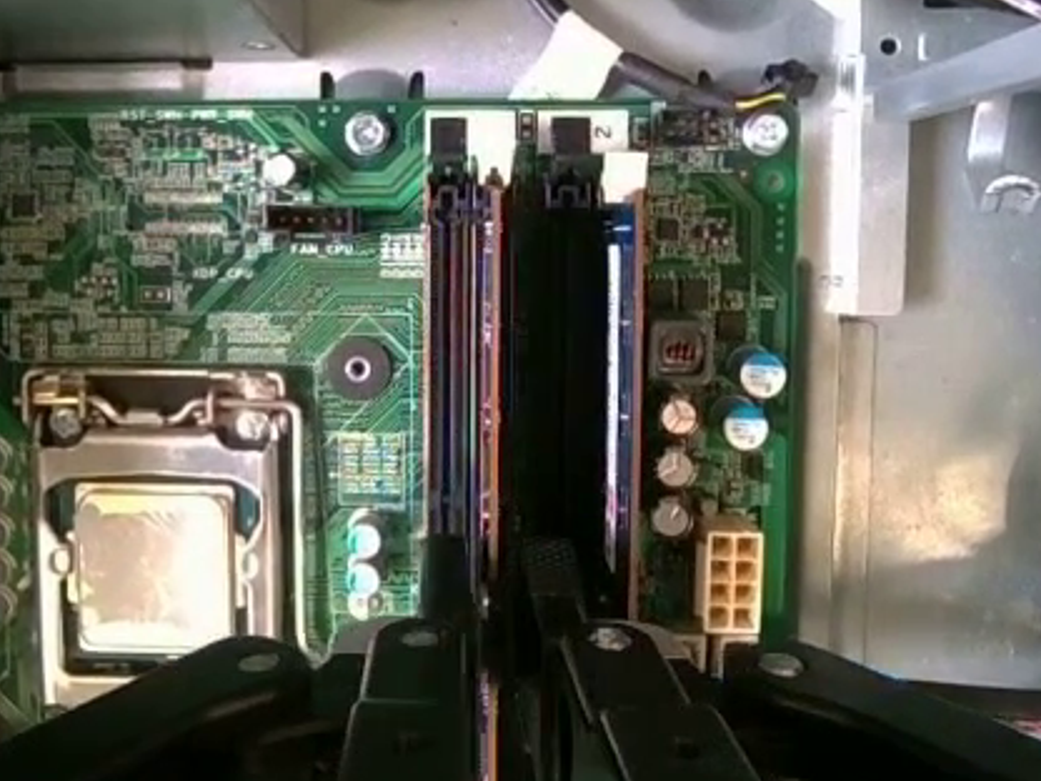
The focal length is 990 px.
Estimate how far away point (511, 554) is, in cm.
15.7
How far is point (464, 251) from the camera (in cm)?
16.1
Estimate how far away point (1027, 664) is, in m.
0.201
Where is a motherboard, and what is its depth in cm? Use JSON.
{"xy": [21, 404], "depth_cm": 18.7}
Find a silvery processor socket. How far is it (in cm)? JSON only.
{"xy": [163, 466], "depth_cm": 18.4}
